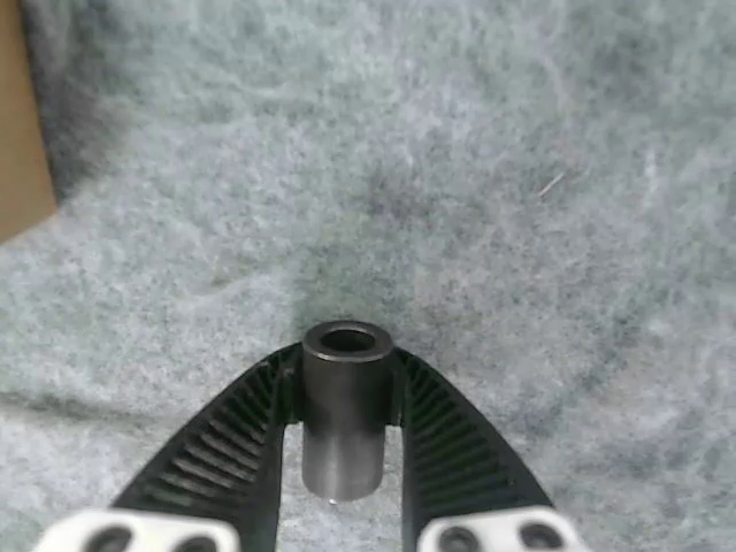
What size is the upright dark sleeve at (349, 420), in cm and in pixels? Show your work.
True size ≈ 3.9 cm
Edge pixels: (349, 321), (349, 500)
Apparent size = 500 − 321 = 179 px
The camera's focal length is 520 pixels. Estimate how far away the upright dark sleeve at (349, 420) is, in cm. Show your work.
Distance from the camera = focal length × true size ÷ apparent size = 520 × 3.9 ÷ 179 = 11.3 cm
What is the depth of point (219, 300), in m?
0.120
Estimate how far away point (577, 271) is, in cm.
11.4
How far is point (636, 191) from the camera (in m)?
0.107
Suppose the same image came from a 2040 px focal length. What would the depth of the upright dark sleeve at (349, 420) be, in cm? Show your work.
Distance from the camera = focal length × true size ÷ apparent size = 2040 × 3.9 ÷ 179 = 44.4 cm
